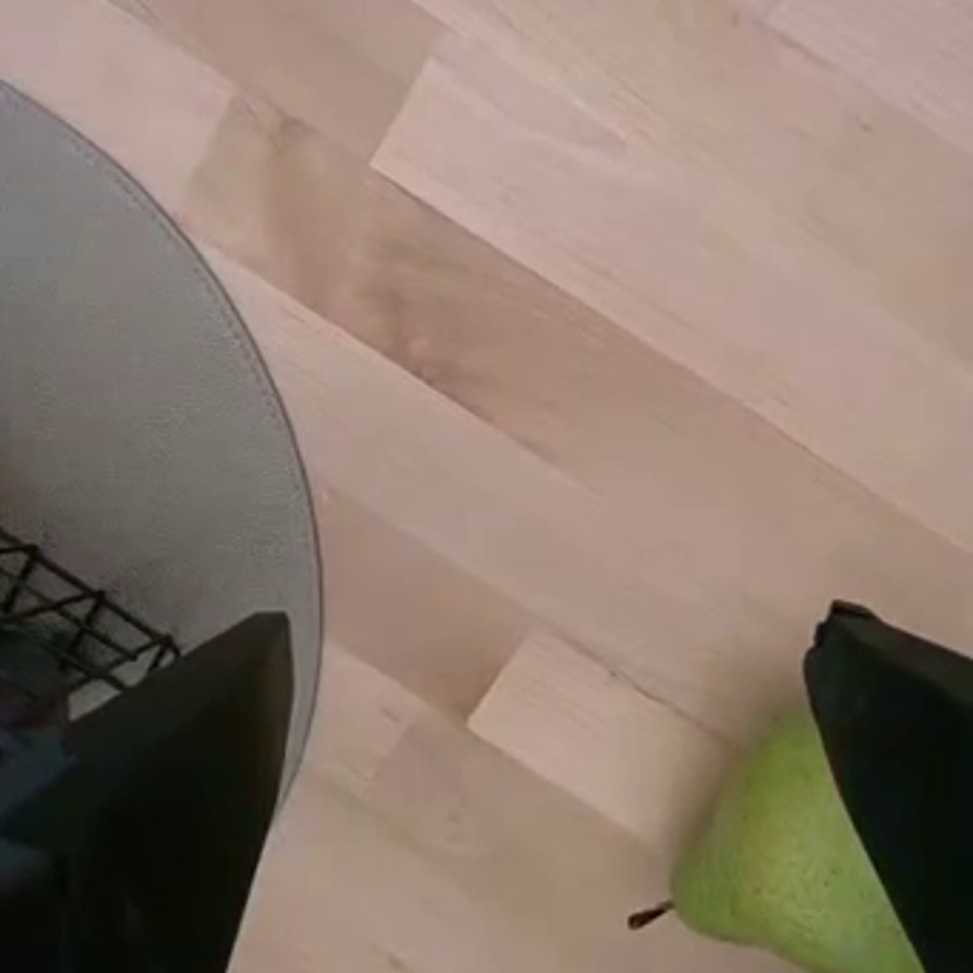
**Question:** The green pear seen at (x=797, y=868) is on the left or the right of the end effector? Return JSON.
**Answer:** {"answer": "right"}

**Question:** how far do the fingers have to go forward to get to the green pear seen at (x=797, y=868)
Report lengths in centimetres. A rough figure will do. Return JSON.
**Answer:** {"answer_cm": 10}

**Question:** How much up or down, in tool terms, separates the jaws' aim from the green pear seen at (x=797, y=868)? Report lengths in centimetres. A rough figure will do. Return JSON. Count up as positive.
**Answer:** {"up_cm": -13}

